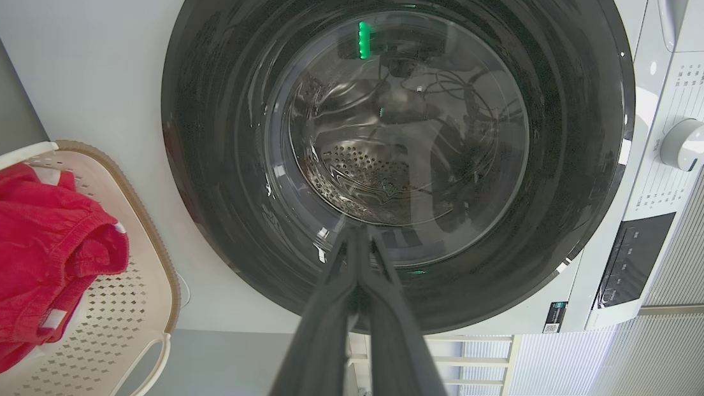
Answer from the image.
[request] Which is closer: pixel (169, 279), pixel (88, 195)?
[reply] Pixel (88, 195)
[request] So is pixel (685, 48) further from the camera than 20 in, would you say?
[reply] No
[request] Checking: how far is pixel (65, 235) from my camera right now?
[reply] Roughly 11.2 in
